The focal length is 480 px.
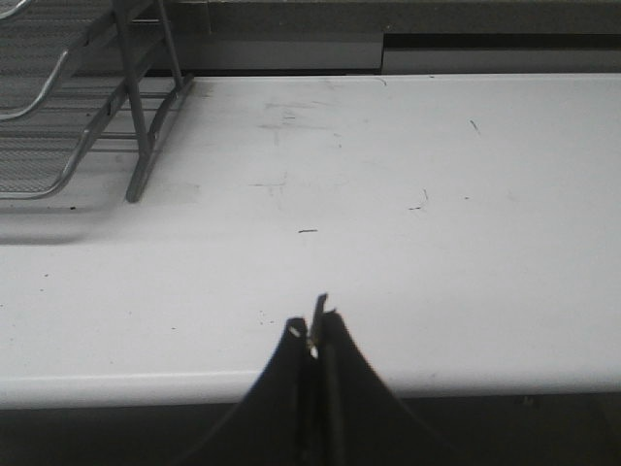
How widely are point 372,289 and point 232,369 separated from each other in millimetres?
110

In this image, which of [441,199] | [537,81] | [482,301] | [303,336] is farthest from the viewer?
[537,81]

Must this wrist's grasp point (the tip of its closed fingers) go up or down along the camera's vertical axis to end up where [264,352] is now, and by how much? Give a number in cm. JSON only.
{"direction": "down", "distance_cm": 4.8}

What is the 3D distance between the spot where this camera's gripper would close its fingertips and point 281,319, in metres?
0.198

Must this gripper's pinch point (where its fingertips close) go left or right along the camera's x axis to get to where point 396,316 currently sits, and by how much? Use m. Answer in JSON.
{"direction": "right", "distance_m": 0.055}

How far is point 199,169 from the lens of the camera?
0.464 m

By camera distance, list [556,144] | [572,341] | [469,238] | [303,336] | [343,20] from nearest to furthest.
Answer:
[303,336] < [572,341] < [469,238] < [556,144] < [343,20]

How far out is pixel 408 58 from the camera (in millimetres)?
651

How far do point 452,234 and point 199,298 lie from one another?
203 millimetres

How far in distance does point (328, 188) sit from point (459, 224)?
11.9cm

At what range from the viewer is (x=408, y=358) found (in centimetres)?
28.7

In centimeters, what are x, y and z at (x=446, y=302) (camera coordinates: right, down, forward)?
(9.4, 5.4, 32.4)

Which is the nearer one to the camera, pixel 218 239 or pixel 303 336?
pixel 303 336

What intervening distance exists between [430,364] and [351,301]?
2.60 inches

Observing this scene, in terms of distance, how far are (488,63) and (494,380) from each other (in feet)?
1.670

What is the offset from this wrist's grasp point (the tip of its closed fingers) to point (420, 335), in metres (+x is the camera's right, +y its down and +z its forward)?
(0.068, 0.039, 0.184)

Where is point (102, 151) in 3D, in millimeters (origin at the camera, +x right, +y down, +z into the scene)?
(-208, -71, 487)

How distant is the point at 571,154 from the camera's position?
489 mm

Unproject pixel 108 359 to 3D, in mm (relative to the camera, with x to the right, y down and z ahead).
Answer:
(-118, 82, 286)

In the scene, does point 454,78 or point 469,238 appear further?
point 454,78

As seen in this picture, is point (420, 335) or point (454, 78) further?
point (454, 78)

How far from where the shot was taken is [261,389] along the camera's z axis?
81 millimetres

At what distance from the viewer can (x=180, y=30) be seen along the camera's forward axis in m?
0.610

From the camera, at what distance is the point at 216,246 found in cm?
37.2

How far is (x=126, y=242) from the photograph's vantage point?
0.374 metres

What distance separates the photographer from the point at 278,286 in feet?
1.101

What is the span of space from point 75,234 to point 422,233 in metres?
0.276
